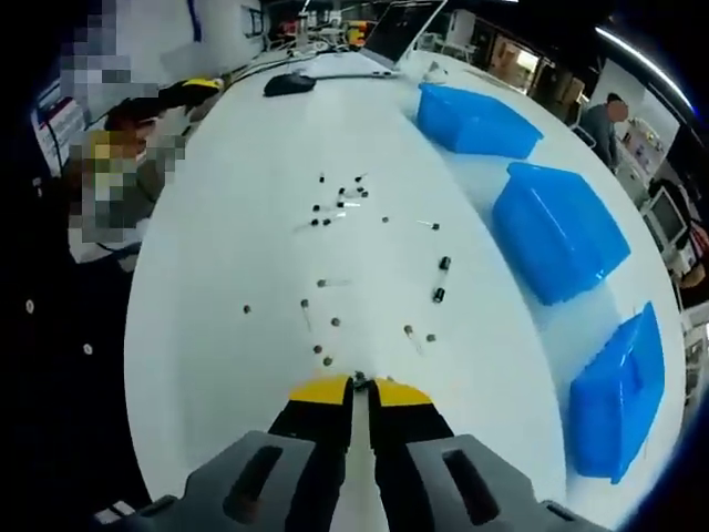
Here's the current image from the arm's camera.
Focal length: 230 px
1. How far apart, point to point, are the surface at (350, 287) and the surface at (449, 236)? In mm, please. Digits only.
89
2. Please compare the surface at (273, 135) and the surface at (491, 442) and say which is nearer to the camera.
surface at (491, 442)
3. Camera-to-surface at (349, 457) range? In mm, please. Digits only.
98
